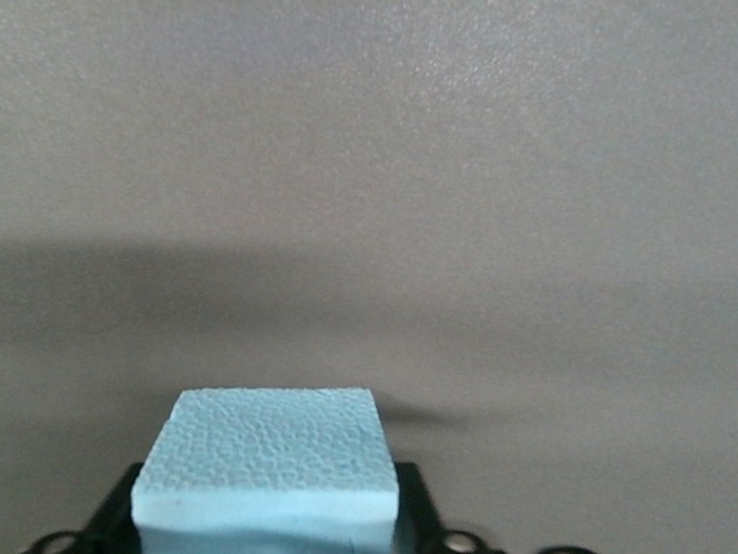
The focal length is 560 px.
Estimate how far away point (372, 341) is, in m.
0.172
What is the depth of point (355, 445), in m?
0.136
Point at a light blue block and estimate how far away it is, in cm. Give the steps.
Location: (265, 475)
Endpoints: (132, 513), (396, 513)
Size in pixels = 396 - 132 = 264 px
True size: about 5.7 cm
Distance = focal length * true size / size in pixels = 560 * 5.7 / 264 = 12.1 cm
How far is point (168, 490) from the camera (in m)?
0.118
